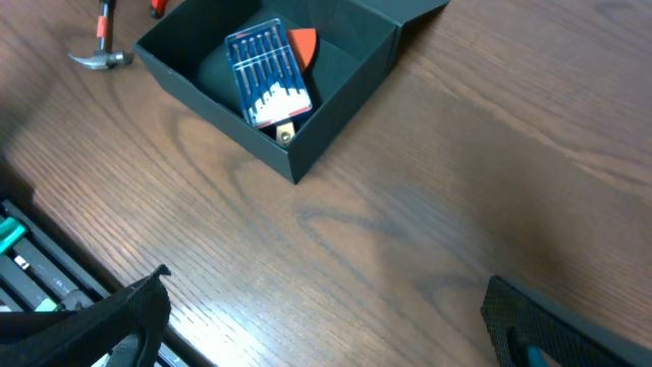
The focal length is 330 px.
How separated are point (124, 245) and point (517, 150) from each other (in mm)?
430

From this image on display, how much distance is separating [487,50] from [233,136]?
337mm

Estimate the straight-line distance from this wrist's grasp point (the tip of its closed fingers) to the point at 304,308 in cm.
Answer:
23.0

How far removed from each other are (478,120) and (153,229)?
0.376 meters

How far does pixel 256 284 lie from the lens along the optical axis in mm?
316

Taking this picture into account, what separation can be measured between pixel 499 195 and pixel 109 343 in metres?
0.366

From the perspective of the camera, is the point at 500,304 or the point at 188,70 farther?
the point at 188,70

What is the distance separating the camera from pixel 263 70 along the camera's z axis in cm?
37.1

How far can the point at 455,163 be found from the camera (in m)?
0.364

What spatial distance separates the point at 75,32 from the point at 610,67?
0.687 metres

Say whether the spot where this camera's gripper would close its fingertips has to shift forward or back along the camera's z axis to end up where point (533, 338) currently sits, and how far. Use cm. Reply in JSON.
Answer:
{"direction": "back", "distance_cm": 2.0}

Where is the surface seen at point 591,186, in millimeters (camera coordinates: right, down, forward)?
(291, 4, 355)

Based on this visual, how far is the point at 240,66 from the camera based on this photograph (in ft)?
1.229

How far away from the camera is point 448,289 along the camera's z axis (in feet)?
1.038

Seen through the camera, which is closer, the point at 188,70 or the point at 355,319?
the point at 355,319

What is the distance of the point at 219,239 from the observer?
332 mm

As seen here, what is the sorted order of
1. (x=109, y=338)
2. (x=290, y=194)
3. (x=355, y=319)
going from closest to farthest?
1. (x=109, y=338)
2. (x=355, y=319)
3. (x=290, y=194)

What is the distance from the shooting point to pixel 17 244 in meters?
0.309

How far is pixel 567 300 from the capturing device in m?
0.313

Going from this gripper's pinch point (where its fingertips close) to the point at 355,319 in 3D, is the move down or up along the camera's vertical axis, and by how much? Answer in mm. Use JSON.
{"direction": "down", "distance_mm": 93}

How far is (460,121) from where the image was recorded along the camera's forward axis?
0.383 m

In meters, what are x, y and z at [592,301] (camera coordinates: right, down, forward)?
(0.257, 0.114, 0.313)

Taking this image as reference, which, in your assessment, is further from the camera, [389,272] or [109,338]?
[389,272]

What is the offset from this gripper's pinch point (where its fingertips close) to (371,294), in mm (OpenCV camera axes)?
(46, 72, 220)

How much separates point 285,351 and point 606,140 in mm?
419

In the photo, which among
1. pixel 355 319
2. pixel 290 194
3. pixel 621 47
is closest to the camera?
pixel 355 319

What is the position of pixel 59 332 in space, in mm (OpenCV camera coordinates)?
(-49, 28, 61)
